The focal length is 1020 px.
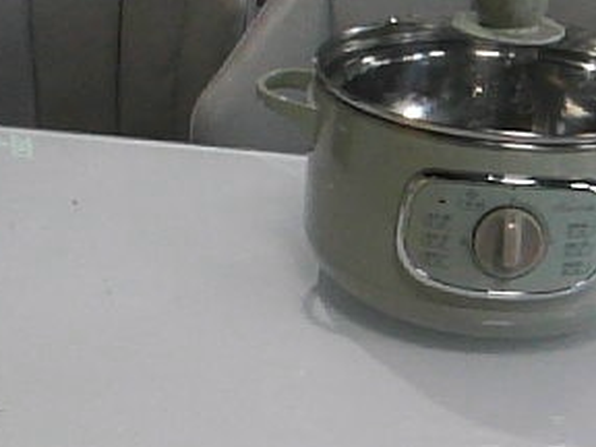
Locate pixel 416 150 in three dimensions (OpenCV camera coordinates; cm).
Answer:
(6.5, -4.0, 55.8)

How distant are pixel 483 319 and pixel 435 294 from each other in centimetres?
3.2

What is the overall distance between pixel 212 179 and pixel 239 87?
160 millimetres

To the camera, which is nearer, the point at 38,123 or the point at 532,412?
the point at 532,412

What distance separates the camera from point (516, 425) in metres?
0.543

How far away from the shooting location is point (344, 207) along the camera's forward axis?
60.6cm

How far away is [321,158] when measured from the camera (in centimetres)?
62.4

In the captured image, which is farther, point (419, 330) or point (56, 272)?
point (56, 272)

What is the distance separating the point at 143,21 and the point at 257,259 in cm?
90.7

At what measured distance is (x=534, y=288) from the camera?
563mm

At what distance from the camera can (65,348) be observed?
0.608m

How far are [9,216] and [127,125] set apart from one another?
0.845 m

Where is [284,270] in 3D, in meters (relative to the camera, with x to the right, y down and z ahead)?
(-0.009, 0.032, 0.703)

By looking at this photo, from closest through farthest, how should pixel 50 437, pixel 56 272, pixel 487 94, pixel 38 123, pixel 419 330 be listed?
pixel 50 437, pixel 487 94, pixel 419 330, pixel 56 272, pixel 38 123

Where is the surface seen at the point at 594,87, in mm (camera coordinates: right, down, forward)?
(176, -81, 597)

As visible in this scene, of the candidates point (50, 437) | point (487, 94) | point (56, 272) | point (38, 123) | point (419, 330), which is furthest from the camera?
point (38, 123)

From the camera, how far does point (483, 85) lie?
1.921 feet

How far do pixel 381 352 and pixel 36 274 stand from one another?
236 mm

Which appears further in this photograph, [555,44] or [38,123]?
[38,123]

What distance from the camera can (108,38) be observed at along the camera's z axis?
5.213 feet

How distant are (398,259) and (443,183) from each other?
0.056m

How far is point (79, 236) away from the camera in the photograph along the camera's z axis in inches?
29.04

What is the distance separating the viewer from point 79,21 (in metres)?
1.587
